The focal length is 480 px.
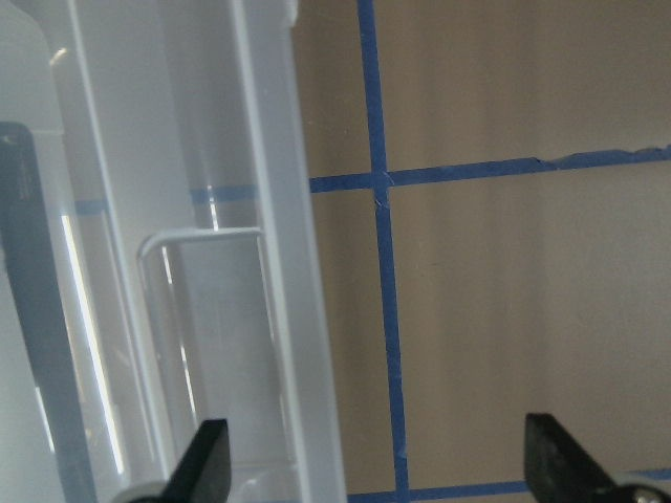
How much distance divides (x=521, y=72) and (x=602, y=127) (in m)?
0.064

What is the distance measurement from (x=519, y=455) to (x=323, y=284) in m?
0.195

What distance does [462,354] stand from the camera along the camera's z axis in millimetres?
343

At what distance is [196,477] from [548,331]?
288 mm

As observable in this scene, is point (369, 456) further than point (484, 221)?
Yes

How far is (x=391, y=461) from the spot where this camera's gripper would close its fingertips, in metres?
0.225

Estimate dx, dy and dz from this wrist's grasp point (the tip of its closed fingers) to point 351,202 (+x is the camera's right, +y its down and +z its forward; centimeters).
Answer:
(-0.4, -9.0, 16.1)

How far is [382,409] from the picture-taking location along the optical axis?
35.1cm

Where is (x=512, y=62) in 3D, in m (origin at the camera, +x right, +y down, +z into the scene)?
(0.107, -0.116, 0.303)

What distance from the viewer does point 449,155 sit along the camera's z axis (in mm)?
315

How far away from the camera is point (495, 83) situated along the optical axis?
0.305 metres

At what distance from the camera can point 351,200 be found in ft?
1.052

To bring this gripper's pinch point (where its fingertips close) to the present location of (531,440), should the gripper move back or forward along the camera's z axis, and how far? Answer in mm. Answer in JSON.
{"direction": "back", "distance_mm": 19}

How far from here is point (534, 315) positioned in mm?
337

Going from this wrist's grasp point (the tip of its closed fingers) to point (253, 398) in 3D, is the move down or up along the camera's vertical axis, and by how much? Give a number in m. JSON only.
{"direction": "down", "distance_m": 0.048}

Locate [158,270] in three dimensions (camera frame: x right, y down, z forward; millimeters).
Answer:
(-125, 15, 330)

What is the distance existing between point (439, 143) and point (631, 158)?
0.413 feet

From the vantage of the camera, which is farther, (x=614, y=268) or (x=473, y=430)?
(x=473, y=430)

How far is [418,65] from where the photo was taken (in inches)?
11.94

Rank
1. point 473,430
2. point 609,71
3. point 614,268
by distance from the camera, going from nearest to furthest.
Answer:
point 609,71 → point 614,268 → point 473,430

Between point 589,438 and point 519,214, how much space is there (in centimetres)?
17.8

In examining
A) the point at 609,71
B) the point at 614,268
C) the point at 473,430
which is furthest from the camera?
the point at 473,430

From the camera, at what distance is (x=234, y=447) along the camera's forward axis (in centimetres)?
35.6

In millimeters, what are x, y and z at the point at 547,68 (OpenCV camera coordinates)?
(129, -113, 304)

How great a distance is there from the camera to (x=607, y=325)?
0.338 metres

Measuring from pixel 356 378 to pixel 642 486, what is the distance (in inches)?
9.92
